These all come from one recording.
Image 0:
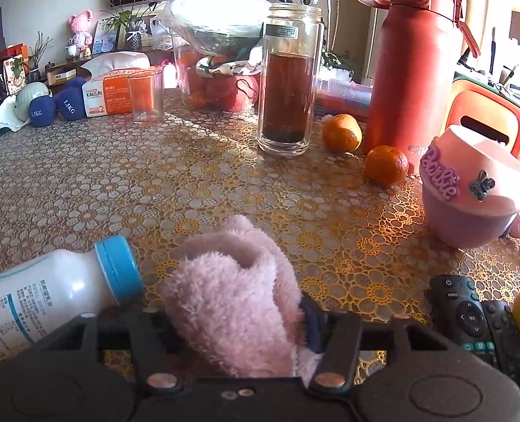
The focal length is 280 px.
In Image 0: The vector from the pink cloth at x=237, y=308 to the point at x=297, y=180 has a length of 22.4 centimetres.
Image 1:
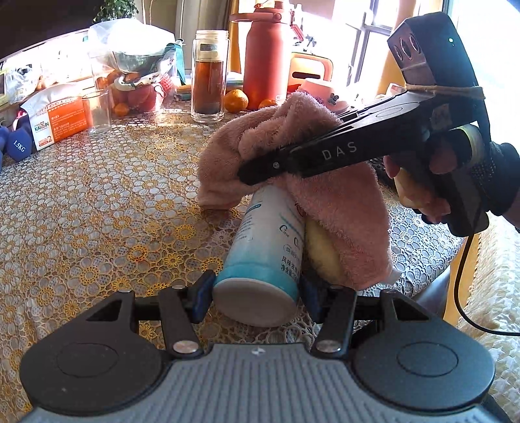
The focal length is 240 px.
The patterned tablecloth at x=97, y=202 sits 22.9 centimetres from the camera.
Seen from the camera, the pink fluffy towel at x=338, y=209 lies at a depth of 14.9 centimetres.
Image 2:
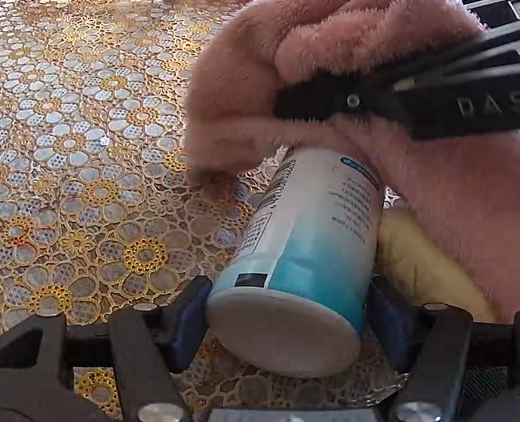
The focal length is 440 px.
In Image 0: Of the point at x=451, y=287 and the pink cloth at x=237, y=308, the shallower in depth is the pink cloth at x=237, y=308.
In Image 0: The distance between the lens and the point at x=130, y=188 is 25.8 centimetres.
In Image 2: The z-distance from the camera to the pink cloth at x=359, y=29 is 13.7 centimetres.
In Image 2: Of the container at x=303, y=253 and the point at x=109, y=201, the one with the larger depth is the point at x=109, y=201.
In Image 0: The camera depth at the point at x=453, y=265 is 20.6 centimetres.
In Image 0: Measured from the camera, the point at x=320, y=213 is 24.6 centimetres away.
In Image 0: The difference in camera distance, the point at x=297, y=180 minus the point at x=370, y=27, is -99.3 centimetres.
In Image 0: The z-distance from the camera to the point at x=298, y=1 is 133.0 centimetres.
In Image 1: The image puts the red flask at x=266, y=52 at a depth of 40.9 centimetres.
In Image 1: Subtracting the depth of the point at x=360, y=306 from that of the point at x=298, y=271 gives 4.0 centimetres.
